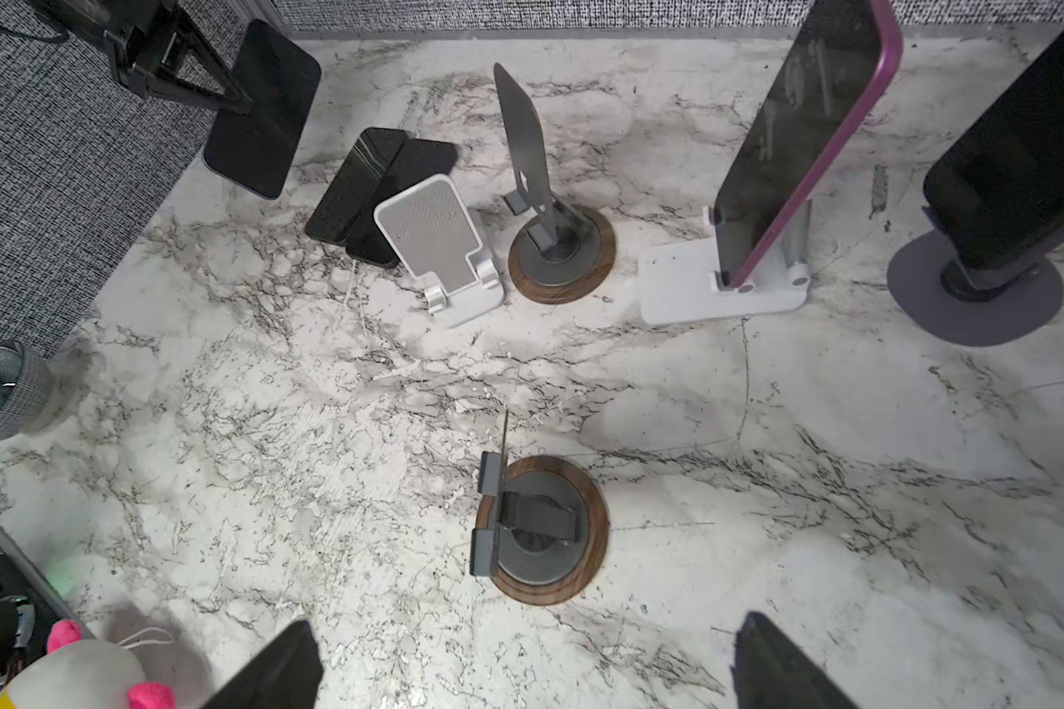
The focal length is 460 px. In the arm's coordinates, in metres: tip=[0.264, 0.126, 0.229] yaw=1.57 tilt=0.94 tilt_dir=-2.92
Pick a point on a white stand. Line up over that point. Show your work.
White stand: pixel (684, 294)
Where the gripper would land: (604, 627)
Gap right in the picture ≈ 0.080 m
Gap up in the picture ≈ 0.210 m
Picture right, in the arm's axes = (cos(yaw), sin(yaw)) = (cos(1.57), sin(1.57)) = (0.001, 1.000)
Picture up, in the arm's axes = (-sin(yaw), cos(yaw)) = (-1.000, 0.001)
Move = gap right · picture right + gap up · picture up = 0.080 · (0.001, 1.000) + 0.210 · (-1.000, 0.001) = (-0.210, 0.080) m
Target = tip + move = (0.264, 0.126) + (-0.210, 0.080) = (0.054, 0.206) m
Distance to move = √((-0.210)² + 0.080²) = 0.225 m
Lined up to begin with (within 0.02 m)? 0.225 ≥ 0.02, so no
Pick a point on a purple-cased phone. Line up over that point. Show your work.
Purple-cased phone: pixel (837, 72)
Where the gripper would land: (604, 627)
Gap right in the picture ≈ 0.132 m
Gap up in the picture ≈ 0.202 m
Picture right, in the arm's axes = (cos(yaw), sin(yaw)) = (cos(1.57), sin(1.57)) = (0.001, 1.000)
Picture up, in the arm's axes = (-sin(yaw), cos(yaw)) = (-1.000, 0.001)
Move = gap right · picture right + gap up · picture up = 0.132 · (0.001, 1.000) + 0.202 · (-1.000, 0.001) = (-0.202, 0.132) m
Target = tip + move = (0.264, 0.126) + (-0.202, 0.132) = (0.062, 0.258) m
Distance to move = √((-0.202)² + 0.132²) = 0.241 m
Lined up to begin with (within 0.02 m)? 0.241 ≥ 0.02, so no
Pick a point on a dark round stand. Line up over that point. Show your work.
Dark round stand: pixel (552, 280)
Where the gripper would land: (604, 627)
Gap right in the picture ≈ -0.019 m
Gap up in the picture ≈ 0.244 m
Picture right, in the arm's axes = (cos(yaw), sin(yaw)) = (cos(1.57), sin(1.57)) = (0.001, 1.000)
Picture up, in the arm's axes = (-sin(yaw), cos(yaw)) = (-1.000, 0.001)
Move = gap right · picture right + gap up · picture up = -0.019 · (0.001, 1.000) + 0.244 · (-1.000, 0.001) = (-0.244, -0.019) m
Target = tip + move = (0.264, 0.126) + (-0.244, -0.019) = (0.020, 0.107) m
Distance to move = √((-0.244)² + (-0.019)²) = 0.245 m
Lined up to begin with (within 0.02 m)? 0.245 ≥ 0.02, so no
